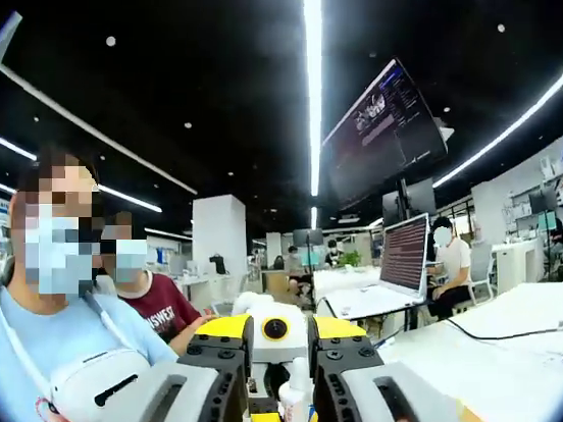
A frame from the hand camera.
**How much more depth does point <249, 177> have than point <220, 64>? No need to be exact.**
2.4 meters

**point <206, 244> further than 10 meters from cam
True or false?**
false

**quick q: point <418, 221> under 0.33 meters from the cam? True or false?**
false

